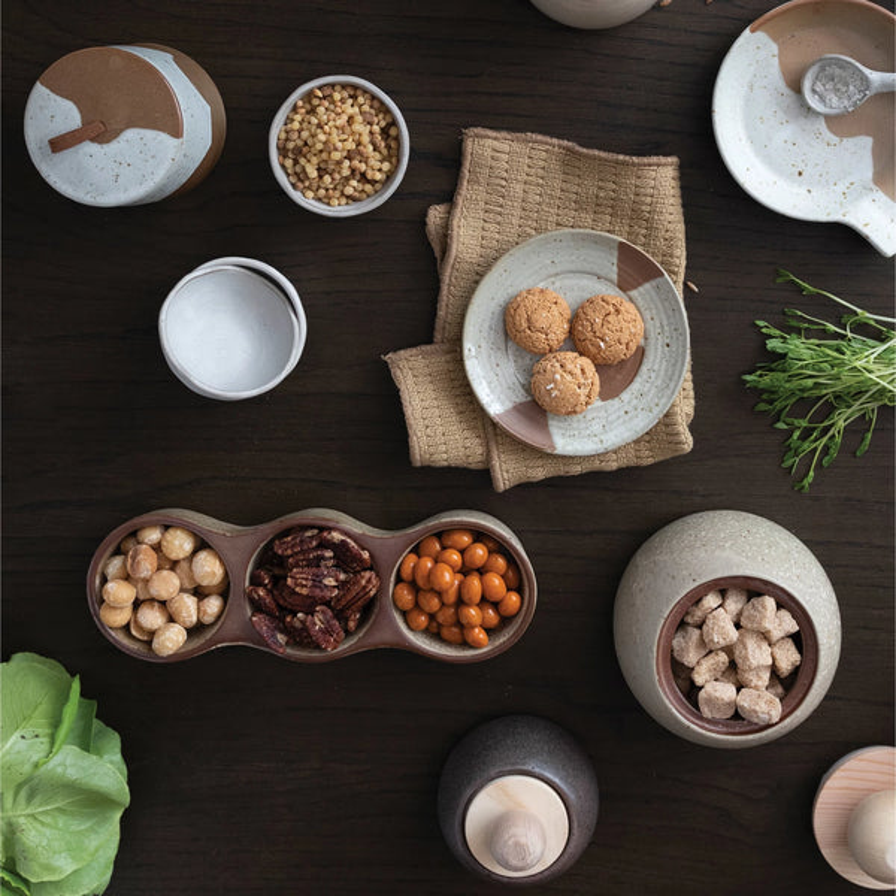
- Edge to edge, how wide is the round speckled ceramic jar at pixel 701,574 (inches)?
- About 5.6 inches
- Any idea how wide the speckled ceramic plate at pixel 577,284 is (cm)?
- About 15.0 centimeters
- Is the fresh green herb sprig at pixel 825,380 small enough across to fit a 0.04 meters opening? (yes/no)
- No
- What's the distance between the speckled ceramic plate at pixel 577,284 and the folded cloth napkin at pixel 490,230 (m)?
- About 0.068 meters
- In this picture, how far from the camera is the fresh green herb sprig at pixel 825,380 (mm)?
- About 872 millimeters
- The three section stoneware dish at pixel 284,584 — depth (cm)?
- About 84.6 centimeters
